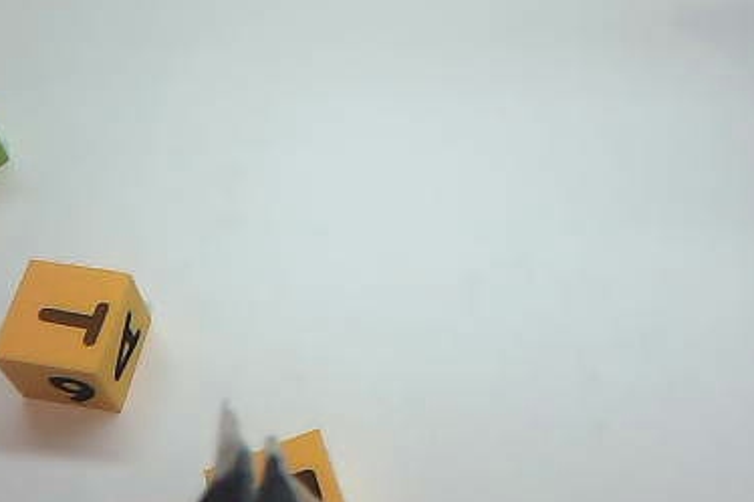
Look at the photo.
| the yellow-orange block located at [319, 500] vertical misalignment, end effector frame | down: 24cm |
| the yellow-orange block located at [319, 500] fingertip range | 30cm |
